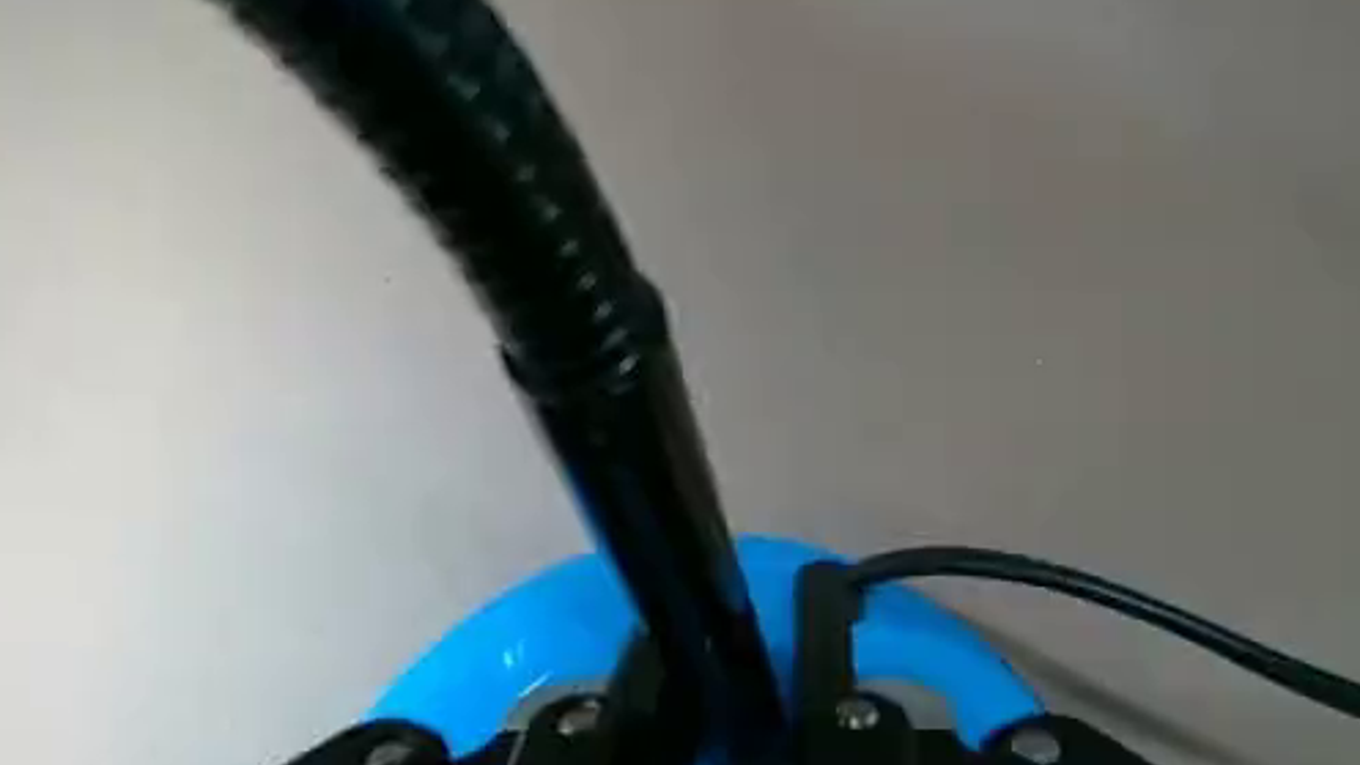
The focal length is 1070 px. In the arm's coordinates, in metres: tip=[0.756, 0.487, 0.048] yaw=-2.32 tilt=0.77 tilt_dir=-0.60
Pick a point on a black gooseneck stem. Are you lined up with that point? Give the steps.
Black gooseneck stem: at (470, 182)
Spot straight below the gripper: (781, 658)
Offset right in the picture ~ 0.008 m, after correcting for the viewing angle (in raw pixels, the point is left of the landing spot)
Offset up in the picture ~ -0.014 m, after correcting for the viewing angle (in raw pixels, the point is above the landing spot)
Picture right, in the arm's axes = (cos(yaw), sin(yaw)) = (cos(-2.32), sin(-2.32)) = (-0.681, -0.732)
Picture up, in the arm's axes = (-sin(yaw), cos(yaw)) = (0.732, -0.681)
Move = offset right * picture right + offset up * picture up = 0.008 * (-0.681, -0.732) + (-0.014) * (0.732, -0.681) = (-0.016, 0.004) m
Goal = tip + move = (0.756, 0.487) + (-0.016, 0.004) = (0.740, 0.491) m
Length of the move = sqrt((-0.016)**2 + 0.004**2) = 0.016 m
Lined up (within 0.02 m)? 0.016 < 0.02, so yes
